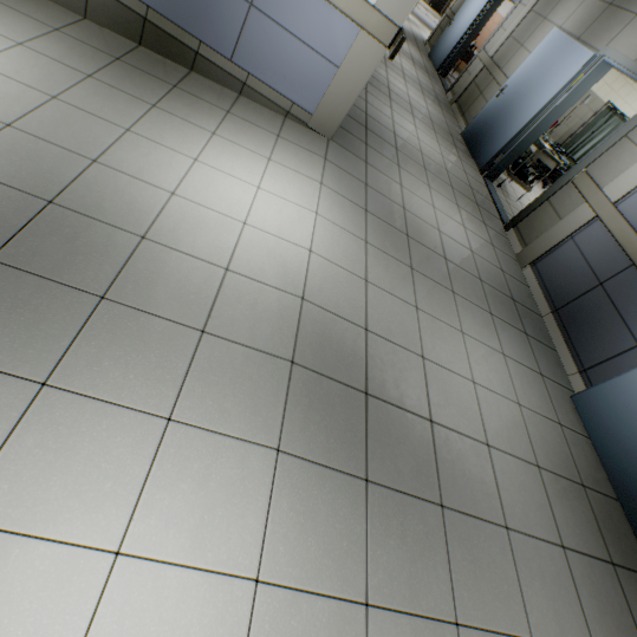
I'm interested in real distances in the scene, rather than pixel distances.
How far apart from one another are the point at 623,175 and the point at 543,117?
2.27 metres

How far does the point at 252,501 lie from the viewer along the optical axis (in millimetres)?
1558

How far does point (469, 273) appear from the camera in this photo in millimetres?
4042

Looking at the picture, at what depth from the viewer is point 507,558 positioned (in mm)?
2113

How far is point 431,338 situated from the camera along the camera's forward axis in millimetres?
2950

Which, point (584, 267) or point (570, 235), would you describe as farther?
point (570, 235)

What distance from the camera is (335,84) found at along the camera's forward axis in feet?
12.1

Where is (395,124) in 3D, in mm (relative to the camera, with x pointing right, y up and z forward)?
(1149, 2931, 5734)

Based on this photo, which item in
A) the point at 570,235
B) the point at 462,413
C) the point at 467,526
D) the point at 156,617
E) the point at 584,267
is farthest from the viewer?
the point at 570,235

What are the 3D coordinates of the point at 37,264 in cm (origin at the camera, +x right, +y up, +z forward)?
(-136, 26, 178)

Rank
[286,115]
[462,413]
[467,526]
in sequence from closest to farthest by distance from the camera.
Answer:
[467,526] → [462,413] → [286,115]

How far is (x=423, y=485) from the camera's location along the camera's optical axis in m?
2.08

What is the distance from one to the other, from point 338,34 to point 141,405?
360 cm

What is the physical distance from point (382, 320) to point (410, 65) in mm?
9269

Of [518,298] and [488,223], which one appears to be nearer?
[518,298]

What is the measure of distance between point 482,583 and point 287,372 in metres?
1.44

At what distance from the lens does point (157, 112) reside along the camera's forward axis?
3006 millimetres

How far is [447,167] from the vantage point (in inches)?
232

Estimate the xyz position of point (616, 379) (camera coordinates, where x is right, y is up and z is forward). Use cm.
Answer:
(252, -52, 329)

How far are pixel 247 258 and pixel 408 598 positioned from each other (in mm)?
1974

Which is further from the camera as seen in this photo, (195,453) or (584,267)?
(584,267)

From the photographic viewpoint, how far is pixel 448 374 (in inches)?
110

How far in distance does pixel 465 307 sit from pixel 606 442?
1.55 metres
